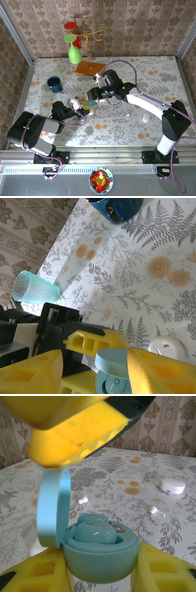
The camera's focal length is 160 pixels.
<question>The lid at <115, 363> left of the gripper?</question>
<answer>no</answer>
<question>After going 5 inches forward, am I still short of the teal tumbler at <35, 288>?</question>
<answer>yes</answer>
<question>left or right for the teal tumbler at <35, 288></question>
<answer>left</answer>
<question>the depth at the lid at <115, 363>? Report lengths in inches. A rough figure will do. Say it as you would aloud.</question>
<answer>four inches</answer>
